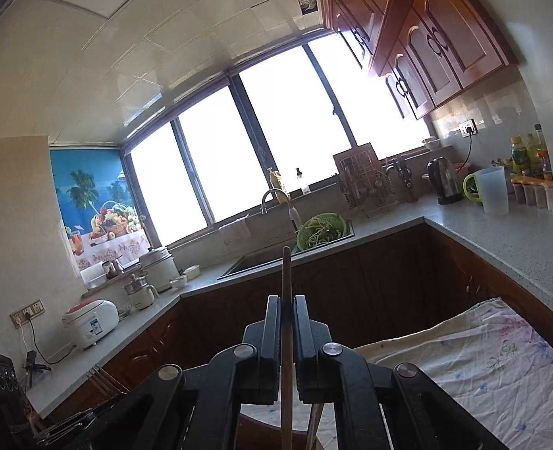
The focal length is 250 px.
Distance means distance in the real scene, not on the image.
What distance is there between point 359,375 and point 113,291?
73.89 inches

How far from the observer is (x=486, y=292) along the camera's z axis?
1.610ft

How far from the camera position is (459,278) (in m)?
0.704

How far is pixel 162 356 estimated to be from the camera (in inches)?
41.91

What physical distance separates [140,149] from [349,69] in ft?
6.812

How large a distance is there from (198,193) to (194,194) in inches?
2.07

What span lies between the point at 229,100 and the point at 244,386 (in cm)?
215.0

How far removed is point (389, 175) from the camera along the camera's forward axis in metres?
1.353

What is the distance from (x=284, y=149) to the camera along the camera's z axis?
1.824m

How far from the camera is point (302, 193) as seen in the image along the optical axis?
172.1cm

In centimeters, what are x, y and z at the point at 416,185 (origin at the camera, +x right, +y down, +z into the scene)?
(85.5, -25.3, 131.3)

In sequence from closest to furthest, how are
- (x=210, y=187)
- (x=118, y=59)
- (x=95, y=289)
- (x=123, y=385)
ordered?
(x=123, y=385), (x=118, y=59), (x=95, y=289), (x=210, y=187)

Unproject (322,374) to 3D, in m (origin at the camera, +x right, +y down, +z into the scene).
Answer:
(0.015, 0.049, 0.069)

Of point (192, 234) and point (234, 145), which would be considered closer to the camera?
point (234, 145)

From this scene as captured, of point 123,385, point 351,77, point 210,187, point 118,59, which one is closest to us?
point 123,385

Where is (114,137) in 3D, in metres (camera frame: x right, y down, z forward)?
(-1.645, -0.910, 1.982)

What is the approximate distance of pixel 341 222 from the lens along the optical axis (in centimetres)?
134.6

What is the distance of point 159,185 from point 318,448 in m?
2.392

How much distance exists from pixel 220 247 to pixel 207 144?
887 mm

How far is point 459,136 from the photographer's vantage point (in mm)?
1175

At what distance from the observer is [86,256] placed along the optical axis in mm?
1440

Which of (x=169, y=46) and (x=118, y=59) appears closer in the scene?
(x=118, y=59)

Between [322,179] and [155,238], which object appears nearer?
[322,179]
